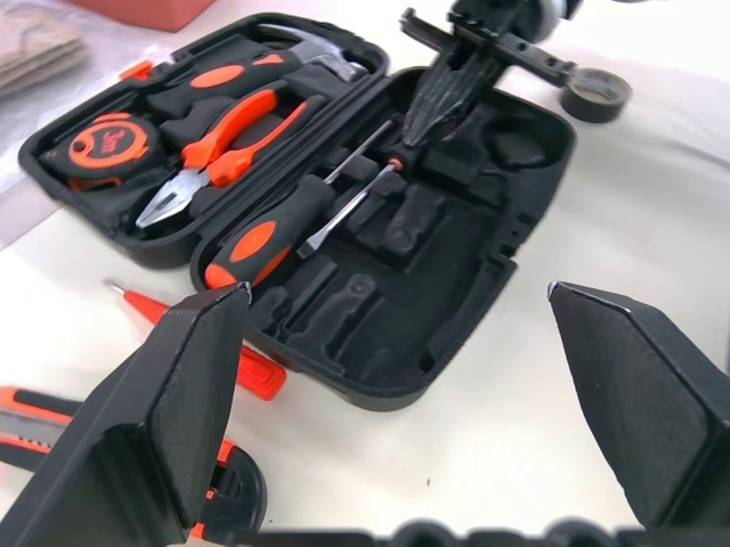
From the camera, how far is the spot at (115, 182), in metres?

0.262 m.

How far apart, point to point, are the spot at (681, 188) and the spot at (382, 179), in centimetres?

21.5 cm.

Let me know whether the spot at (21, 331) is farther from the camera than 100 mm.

Yes.

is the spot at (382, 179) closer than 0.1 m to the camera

No.

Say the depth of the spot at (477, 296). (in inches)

8.9 in.

